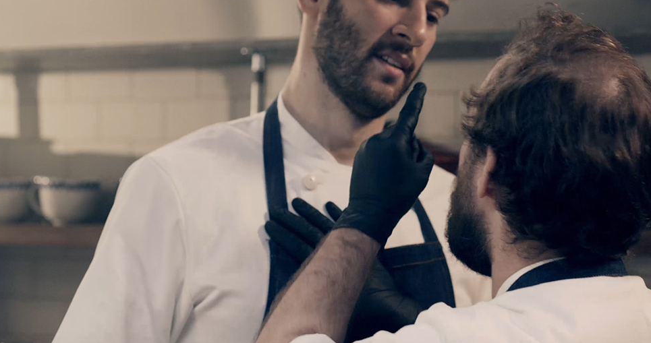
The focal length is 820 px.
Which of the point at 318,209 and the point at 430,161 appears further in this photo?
the point at 318,209

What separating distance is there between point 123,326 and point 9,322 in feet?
6.32

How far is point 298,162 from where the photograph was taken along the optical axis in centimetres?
140

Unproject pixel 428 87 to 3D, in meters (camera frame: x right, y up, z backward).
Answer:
(0.31, 0.25, -2.43)

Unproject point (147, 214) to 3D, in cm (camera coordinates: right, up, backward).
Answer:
(-27, -6, -124)

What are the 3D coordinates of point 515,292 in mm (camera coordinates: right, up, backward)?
(216, -138, -921)

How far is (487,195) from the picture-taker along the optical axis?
1017 millimetres

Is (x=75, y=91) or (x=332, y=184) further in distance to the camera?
(x=75, y=91)

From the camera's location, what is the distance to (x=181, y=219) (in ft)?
4.10

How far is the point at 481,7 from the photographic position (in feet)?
7.77

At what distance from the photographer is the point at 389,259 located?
1322mm

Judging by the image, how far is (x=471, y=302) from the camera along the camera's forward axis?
57.1 inches

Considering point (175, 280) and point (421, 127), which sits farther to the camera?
point (421, 127)

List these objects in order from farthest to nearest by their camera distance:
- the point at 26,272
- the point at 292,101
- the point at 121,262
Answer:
the point at 26,272 > the point at 292,101 > the point at 121,262

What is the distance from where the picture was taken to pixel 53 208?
7.87 feet

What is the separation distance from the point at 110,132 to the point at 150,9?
0.43 m

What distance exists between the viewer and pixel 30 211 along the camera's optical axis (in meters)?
2.74

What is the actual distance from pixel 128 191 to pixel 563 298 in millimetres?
682

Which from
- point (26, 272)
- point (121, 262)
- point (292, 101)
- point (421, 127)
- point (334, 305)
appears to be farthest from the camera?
point (26, 272)

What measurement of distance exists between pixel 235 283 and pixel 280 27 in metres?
1.46

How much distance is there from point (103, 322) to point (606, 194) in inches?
28.1

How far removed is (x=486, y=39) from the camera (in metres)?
2.08

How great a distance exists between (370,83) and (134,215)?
46 centimetres
